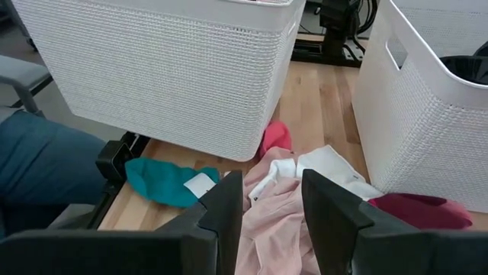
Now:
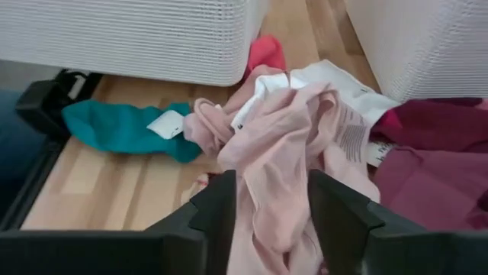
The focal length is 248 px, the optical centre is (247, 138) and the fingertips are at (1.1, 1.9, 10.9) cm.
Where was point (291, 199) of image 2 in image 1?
[286, 263]
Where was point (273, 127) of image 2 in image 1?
[279, 209]
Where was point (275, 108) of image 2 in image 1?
[283, 191]
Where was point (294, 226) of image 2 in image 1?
out of view
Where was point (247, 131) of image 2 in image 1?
[260, 208]
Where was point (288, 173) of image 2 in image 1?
[286, 243]
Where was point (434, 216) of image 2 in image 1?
out of view
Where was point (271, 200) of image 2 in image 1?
[272, 262]
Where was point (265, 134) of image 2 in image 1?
[273, 213]
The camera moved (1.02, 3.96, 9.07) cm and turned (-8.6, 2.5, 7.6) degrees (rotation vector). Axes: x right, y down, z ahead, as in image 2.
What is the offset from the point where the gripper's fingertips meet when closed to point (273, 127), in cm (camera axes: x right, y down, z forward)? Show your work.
In image 1: (279, 209)
Lens distortion: small
With the camera's turn undone = (279, 209) rotated by (8.6, -2.5, -7.6) degrees = (274, 166)
Disparity in y = 166 - 127 = 39 px
Pixels from centre = 166 - 138 = 28 px
Depth = (focal length × move down - pixels from centre × move ahead) / disparity = (248 × 3.96 - 28 × 9.07) / 39 = (982.08 - 253.96) / 39 = 728.12 / 39 = 18.7 cm
Right of the camera = (x - centre x) × depth / focal length = (273 - 247) × 18.7 / 248 = 2.0 cm
Down from the camera = (y - centre y) × depth / focal length = (127 - 138) × 18.7 / 248 = -0.8 cm
Offset = (right, down, depth) - fingertips = (2.0, -0.8, 18.7) - (1.1, 1.9, 10.9) = (0.9, -2.7, 7.8) cm
Between the fingers? no
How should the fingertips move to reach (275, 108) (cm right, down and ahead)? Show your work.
In image 1: (283, 191)
Lens distortion: small
With the camera's turn undone = (283, 191) rotated by (8.6, -2.5, -7.6) degrees = (276, 149)
Disparity in y = 149 - 108 = 41 px
Pixels from centre = 149 - 138 = 11 px
Depth = (focal length × move down - pixels from centre × move ahead) / disparity = (248 × 3.96 - 11 × 9.07) / 41 = (982.08 - 99.77) / 41 = 882.31 / 41 = 21.5 cm
Right of the camera = (x - centre x) × depth / focal length = (275 - 247) × 21.5 / 248 = 2.4 cm
Down from the camera = (y - centre y) × depth / focal length = (108 - 138) × 21.5 / 248 = -2.6 cm
Offset = (right, down, depth) - fingertips = (2.4, -2.6, 21.5) - (1.1, 1.9, 10.9) = (1.3, -4.5, 10.6) cm
Between the fingers? no
